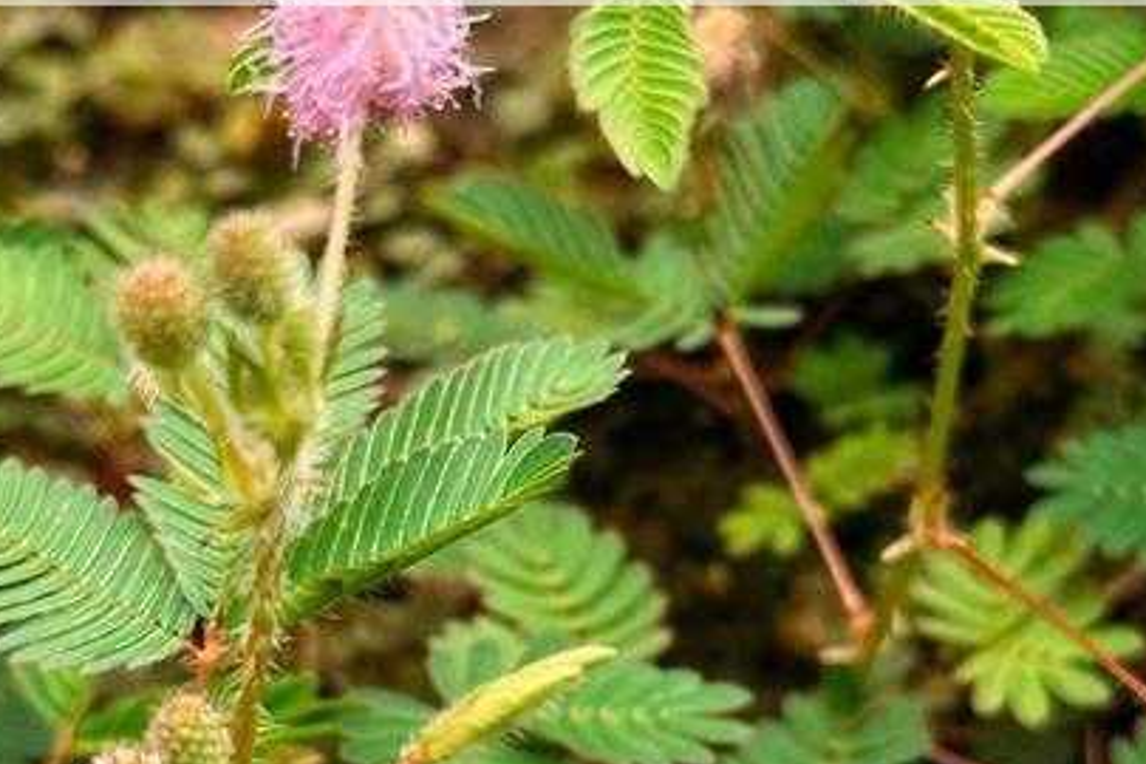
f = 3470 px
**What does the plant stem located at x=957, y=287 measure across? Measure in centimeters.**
My estimate is 0.2cm.

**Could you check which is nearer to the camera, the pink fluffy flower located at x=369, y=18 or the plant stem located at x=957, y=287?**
The pink fluffy flower is the nearer one.

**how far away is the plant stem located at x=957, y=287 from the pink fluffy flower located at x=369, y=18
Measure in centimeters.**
Around 8.3cm.

